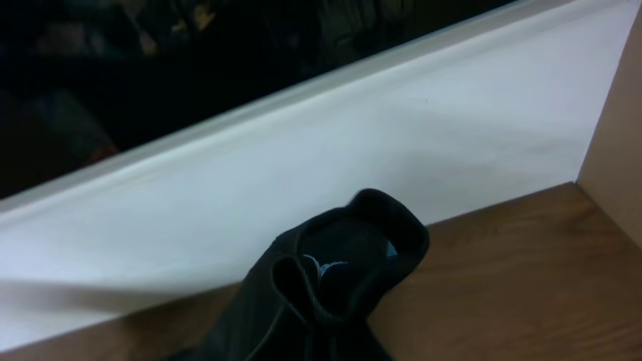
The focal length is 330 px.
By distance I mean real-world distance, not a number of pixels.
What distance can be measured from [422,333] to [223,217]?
1.337ft

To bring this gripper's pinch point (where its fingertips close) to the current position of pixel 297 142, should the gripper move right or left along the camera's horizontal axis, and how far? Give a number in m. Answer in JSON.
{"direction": "left", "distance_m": 0.032}

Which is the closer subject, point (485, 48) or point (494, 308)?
point (485, 48)

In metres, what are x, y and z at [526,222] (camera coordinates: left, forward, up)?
(-0.403, 0.625, -0.084)

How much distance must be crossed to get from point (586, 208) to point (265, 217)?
23.72 inches

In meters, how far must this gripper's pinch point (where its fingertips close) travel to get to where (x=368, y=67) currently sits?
0.42

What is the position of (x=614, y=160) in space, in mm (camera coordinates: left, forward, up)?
(-490, 533, 30)

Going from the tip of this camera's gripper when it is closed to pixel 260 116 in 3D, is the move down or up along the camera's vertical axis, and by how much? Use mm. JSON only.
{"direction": "up", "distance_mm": 125}

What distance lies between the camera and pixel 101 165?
20.93 inches

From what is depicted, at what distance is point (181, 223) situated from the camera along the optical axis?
59.7cm

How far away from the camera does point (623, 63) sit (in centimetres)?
47.0

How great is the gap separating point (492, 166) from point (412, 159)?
0.16 meters

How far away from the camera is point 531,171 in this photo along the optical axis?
62.0 cm

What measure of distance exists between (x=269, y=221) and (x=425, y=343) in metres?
0.35

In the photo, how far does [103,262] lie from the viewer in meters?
0.65

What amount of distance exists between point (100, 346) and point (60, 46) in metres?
0.68

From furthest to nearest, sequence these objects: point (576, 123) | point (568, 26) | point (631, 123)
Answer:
point (576, 123)
point (631, 123)
point (568, 26)

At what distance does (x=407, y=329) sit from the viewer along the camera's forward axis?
1.869 feet

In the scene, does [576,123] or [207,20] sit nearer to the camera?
[207,20]

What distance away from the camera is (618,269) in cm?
52.3

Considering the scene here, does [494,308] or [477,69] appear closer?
[477,69]

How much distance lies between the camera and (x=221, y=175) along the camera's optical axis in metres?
0.53

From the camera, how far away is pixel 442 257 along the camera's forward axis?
0.64m

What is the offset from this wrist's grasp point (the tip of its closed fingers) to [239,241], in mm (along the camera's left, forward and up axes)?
(157, 555, -90)

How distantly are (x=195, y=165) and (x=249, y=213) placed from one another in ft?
0.45

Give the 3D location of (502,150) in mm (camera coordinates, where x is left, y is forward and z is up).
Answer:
(-326, 573, 50)

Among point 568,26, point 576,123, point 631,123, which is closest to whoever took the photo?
point 568,26
